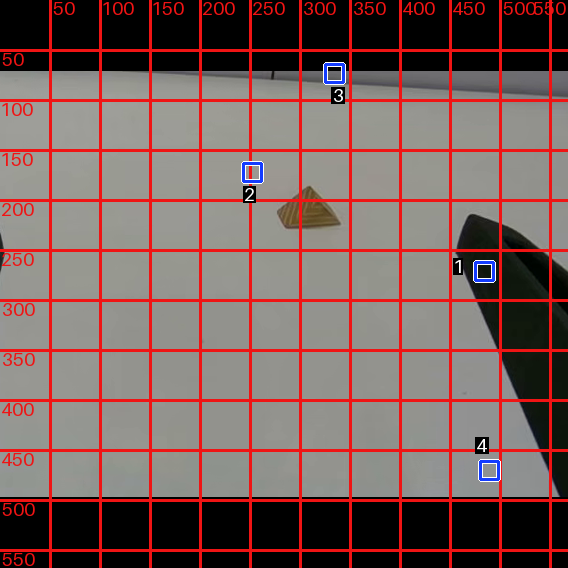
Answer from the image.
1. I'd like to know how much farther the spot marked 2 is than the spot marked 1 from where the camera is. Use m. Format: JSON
{"value_m": 0.43}
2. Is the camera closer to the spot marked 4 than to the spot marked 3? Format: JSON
{"value": true}
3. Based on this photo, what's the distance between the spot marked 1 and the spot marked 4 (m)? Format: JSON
{"value_m": 0.26}
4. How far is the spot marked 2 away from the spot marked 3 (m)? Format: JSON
{"value_m": 0.25}
